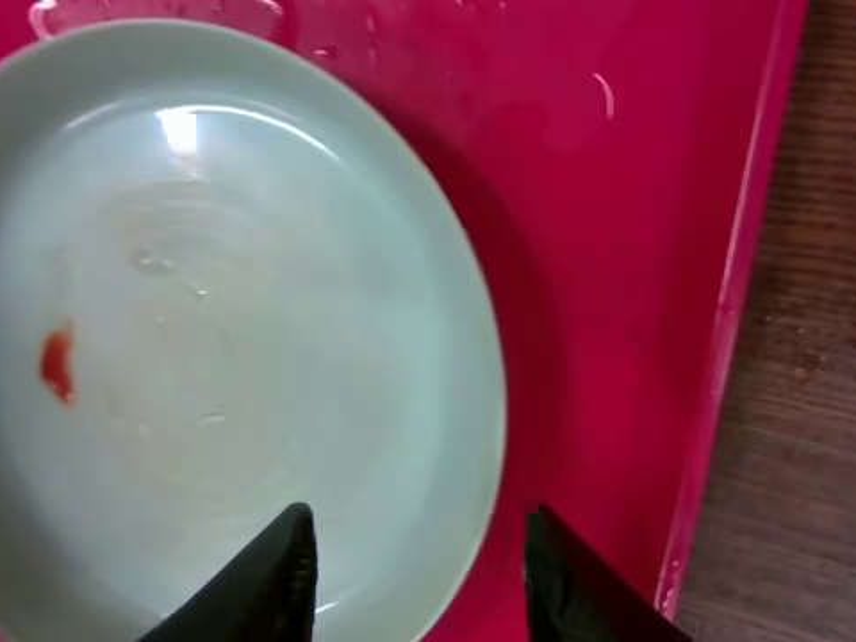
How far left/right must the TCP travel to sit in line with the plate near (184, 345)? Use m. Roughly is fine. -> left by 0.07m
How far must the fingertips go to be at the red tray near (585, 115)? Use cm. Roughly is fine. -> 10cm
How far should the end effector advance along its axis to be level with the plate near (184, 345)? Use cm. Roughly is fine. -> 8cm
